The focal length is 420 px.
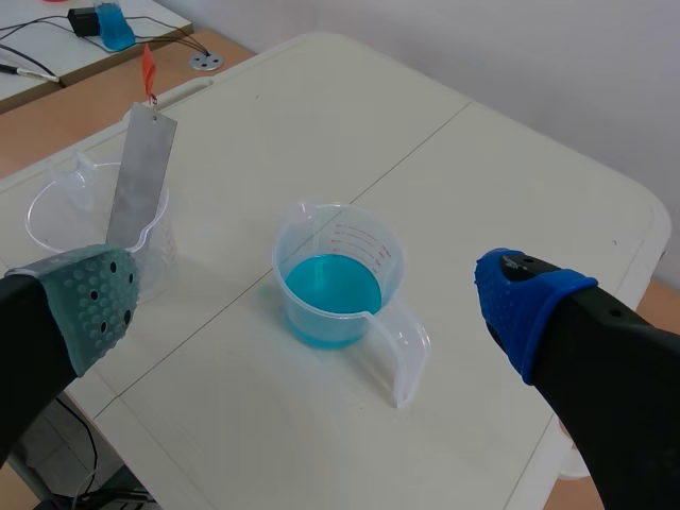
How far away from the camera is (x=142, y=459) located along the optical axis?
10.92 inches

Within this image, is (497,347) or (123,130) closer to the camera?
(497,347)

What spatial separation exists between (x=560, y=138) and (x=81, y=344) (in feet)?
2.324

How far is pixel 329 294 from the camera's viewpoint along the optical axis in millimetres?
345

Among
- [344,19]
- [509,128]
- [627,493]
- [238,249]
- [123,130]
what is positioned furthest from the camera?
[344,19]

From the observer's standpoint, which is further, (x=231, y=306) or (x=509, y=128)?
(x=509, y=128)

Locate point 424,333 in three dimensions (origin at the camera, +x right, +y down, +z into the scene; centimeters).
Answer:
(5.0, 5.2, 26.6)

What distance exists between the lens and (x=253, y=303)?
353 millimetres

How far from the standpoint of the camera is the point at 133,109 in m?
0.301

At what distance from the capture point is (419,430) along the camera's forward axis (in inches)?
11.95

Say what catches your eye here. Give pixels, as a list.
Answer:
- blue beaker [342, 274]

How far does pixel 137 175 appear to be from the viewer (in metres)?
0.314

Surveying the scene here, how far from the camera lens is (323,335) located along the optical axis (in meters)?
0.300

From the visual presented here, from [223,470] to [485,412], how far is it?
0.194 metres

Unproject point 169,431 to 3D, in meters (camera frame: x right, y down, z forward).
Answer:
(-0.124, 0.126, 0.289)

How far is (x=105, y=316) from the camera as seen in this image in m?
0.097

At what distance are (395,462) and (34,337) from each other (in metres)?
0.265
